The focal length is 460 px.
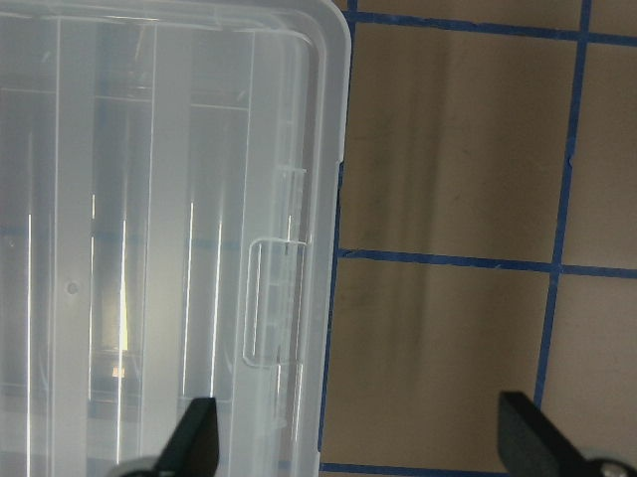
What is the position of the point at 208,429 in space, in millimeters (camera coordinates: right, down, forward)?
(-33, 56, 135)

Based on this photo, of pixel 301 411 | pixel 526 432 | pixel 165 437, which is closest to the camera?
pixel 526 432

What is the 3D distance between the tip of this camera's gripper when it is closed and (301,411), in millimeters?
172

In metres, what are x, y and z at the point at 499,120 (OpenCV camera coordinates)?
(0.182, -0.120, 0.472)

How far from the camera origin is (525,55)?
1.527 feet

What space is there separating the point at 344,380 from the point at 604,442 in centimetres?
30.1

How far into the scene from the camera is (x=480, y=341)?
0.498 m

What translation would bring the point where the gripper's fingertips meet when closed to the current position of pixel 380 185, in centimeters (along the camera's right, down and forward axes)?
(5.0, -11.3, 31.7)

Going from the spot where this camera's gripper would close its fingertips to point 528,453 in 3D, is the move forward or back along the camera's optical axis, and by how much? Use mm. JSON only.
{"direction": "back", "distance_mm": 36}

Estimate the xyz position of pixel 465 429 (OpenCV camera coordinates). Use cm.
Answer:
(15.9, 21.1, 50.9)

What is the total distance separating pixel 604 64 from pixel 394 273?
0.989ft

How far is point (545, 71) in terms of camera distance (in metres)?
0.467

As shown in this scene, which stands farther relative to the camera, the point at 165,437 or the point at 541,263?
the point at 541,263

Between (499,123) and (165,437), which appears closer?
(165,437)

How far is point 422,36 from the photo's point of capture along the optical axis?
46.1 centimetres

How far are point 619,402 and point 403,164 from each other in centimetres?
35.8

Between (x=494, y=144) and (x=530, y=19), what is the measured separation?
0.128 meters

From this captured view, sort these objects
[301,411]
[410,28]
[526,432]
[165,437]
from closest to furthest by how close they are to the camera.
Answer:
1. [526,432]
2. [301,411]
3. [165,437]
4. [410,28]

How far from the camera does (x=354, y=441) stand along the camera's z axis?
507 mm

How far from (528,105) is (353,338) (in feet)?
0.985

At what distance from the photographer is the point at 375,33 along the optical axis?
18.10 inches

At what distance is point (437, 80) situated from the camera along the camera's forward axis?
0.466 metres

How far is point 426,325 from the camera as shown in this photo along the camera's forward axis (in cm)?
49.5

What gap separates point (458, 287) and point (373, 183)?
0.143m

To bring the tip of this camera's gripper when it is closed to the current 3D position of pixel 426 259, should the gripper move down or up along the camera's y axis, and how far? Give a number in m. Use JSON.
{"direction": "up", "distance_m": 0.035}

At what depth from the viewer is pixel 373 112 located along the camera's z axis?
469mm

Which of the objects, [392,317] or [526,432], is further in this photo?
[392,317]
